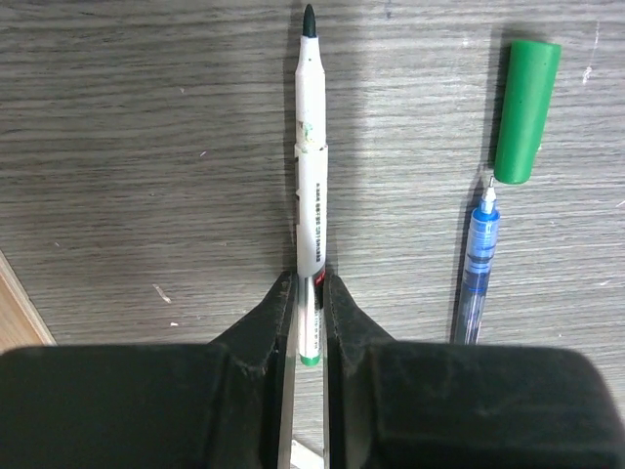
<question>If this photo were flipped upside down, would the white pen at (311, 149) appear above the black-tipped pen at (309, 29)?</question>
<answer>yes</answer>
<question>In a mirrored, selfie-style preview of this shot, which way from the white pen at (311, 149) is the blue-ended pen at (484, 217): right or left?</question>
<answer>left</answer>
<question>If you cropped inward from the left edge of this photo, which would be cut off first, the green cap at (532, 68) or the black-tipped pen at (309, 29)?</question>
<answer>the black-tipped pen</answer>
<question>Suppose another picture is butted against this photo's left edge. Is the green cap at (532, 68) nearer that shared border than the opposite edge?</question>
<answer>no</answer>
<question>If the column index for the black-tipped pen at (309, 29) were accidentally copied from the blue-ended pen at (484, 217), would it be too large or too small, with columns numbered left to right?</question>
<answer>too large</answer>
